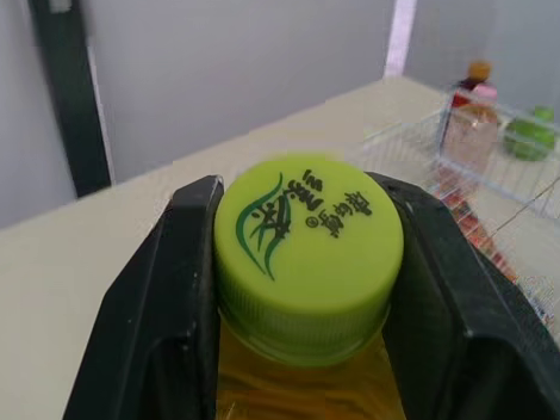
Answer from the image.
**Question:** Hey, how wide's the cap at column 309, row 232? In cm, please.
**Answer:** Looks like 2.8 cm.

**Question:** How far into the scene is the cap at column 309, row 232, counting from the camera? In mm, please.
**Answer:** 74 mm or so.

